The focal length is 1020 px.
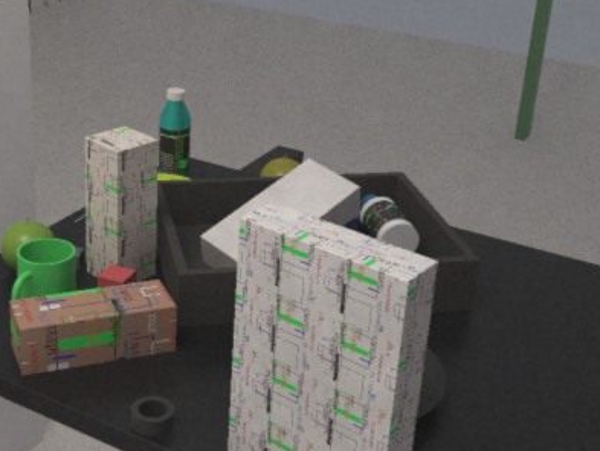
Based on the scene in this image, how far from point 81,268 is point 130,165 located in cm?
19.7

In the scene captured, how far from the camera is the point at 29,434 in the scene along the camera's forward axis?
7.471ft

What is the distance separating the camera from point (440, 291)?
139.0cm

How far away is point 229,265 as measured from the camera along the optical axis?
1.393 metres

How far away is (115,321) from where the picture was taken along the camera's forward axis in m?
1.209

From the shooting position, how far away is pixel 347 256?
915 mm

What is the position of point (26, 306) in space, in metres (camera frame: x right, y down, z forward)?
(-0.326, 0.098, 1.206)

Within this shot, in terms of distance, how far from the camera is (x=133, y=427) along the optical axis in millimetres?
1115

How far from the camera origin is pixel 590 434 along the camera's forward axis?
1.185 m

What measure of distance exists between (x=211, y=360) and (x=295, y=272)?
339mm

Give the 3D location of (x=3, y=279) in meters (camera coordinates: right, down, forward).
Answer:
(-0.409, 0.075, 1.388)

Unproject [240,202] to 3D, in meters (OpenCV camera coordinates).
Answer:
(-0.092, -0.035, 1.582)

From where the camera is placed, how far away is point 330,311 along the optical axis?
0.942 m

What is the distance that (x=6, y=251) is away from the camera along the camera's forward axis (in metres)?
1.373
